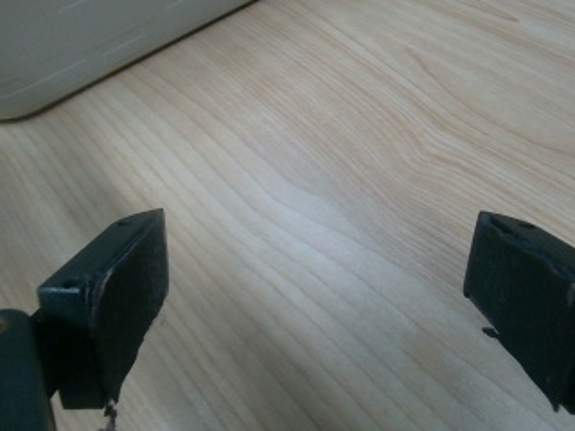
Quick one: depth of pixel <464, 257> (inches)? 5.3 inches
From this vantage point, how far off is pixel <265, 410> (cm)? 11.3 centimeters
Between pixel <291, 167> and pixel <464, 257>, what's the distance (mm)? 73 millimeters
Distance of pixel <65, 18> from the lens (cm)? 16.3 centimeters
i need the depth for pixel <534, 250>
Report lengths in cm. 7.5 centimeters
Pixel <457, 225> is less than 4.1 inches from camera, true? nope
